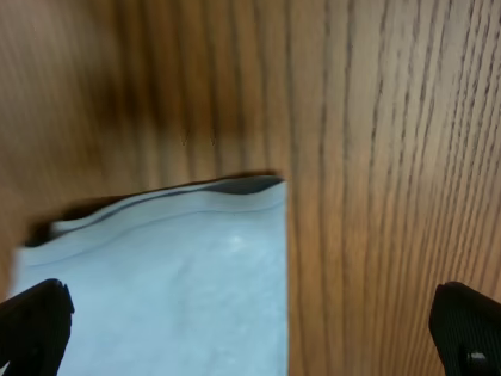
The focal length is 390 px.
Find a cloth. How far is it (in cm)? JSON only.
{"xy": [167, 263], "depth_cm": 15.7}
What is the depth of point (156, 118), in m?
0.132
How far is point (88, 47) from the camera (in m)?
0.119
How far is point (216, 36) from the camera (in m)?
0.123
